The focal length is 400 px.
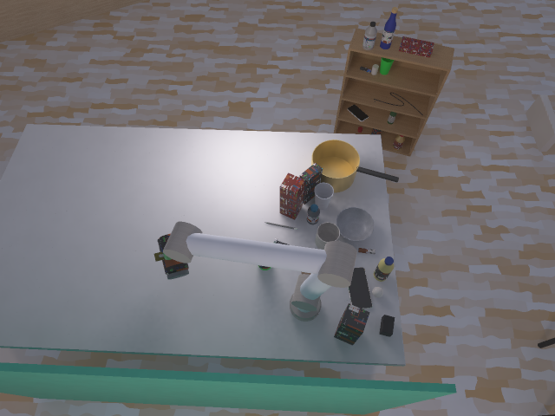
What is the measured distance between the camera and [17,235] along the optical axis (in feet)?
5.289

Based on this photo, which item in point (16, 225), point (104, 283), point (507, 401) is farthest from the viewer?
point (507, 401)

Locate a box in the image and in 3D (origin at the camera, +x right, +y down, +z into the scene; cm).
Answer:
[310, 181], at (13.0, -10.3, 154.8)

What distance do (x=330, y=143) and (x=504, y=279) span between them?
4.978ft

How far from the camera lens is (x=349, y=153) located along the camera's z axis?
5.667 feet

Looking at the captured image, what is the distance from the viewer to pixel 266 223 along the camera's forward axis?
1.628 m

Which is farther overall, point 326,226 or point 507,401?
point 507,401

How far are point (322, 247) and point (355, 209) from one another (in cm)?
22.1

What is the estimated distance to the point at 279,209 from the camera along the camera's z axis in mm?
1626

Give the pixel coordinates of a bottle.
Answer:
(313, 214)

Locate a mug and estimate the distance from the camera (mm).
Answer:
(326, 234), 1602 mm

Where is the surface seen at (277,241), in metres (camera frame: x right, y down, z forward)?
(-0.002, 0.132, 1.576)

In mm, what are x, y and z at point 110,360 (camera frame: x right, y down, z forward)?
(-921, 840, 2194)

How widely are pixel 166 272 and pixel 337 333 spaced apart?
0.616 metres

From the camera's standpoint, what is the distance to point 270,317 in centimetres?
144.2

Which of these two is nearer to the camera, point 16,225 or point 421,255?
point 16,225

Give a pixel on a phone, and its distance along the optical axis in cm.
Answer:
(360,289), 148.3 cm

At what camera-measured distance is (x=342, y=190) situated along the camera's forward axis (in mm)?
1696

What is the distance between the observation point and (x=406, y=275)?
7.967 feet

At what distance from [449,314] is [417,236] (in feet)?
1.678

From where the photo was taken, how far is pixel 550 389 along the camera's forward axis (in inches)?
83.03
